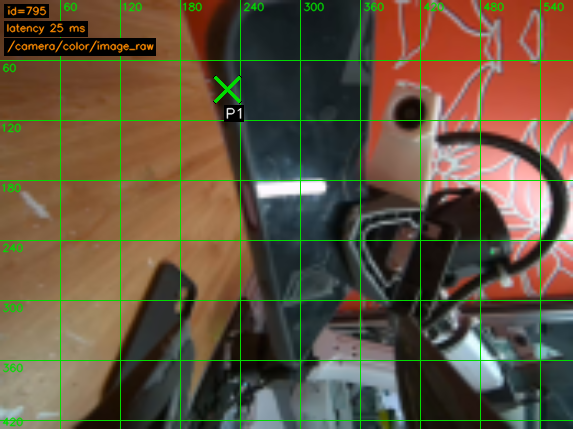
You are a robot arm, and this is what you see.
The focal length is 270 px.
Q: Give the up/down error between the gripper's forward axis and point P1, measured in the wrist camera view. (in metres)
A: Up 0.076 m
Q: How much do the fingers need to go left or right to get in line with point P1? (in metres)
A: Left 0.014 m
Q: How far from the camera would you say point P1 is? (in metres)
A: 0.064 m
